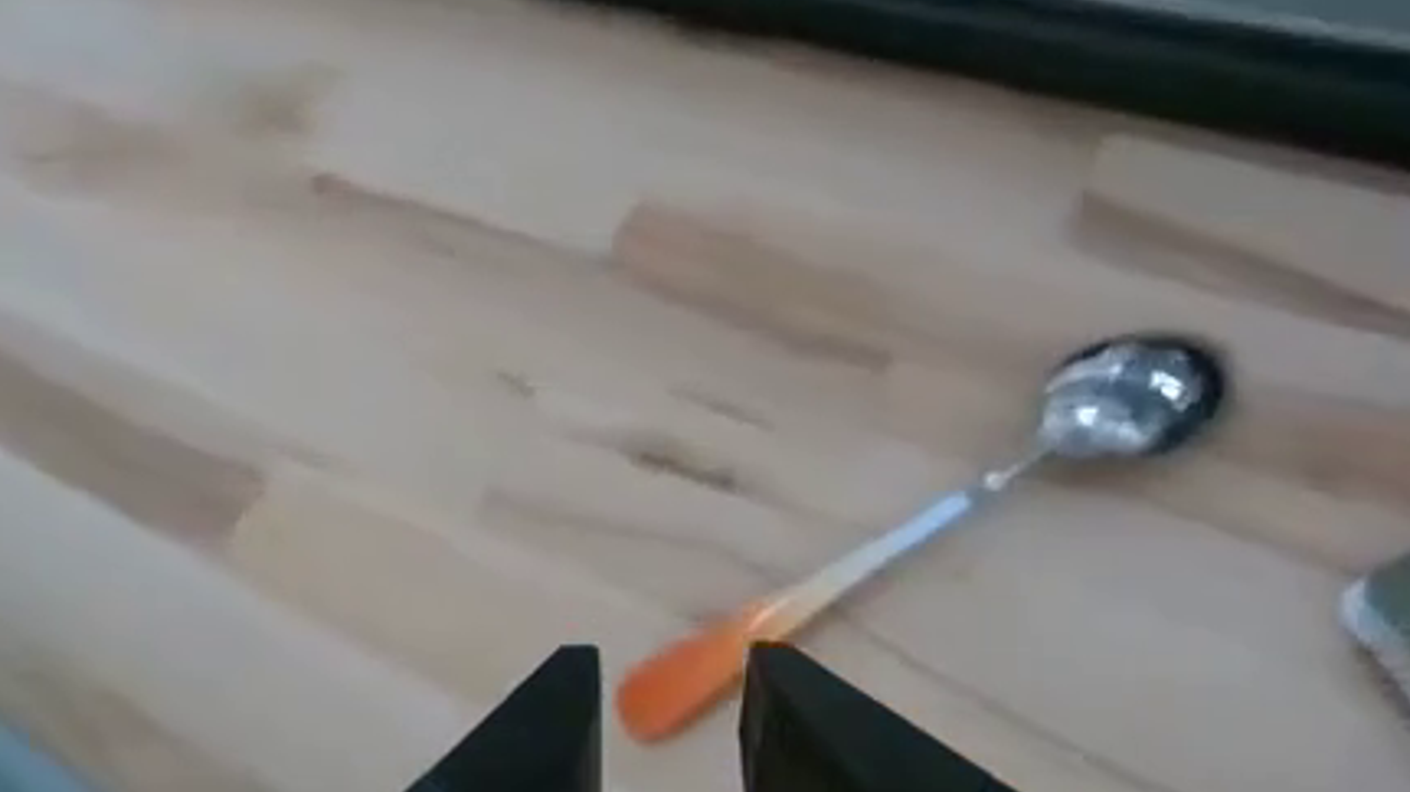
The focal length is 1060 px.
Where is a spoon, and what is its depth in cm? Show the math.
Pixel: (1136, 391)
Opposite edges: (619, 688), (1211, 353)
Apparent size = sqrt((1211 - 619)^2 + (688 - 353)^2) = 680 px
Physical size: about 16.6 cm
Depth = focal length * physical size / apparent size = 1060 * 16.6 / 680 = 25.9 cm
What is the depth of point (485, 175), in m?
0.35
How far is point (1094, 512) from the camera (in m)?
0.25
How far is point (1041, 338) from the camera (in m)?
0.27
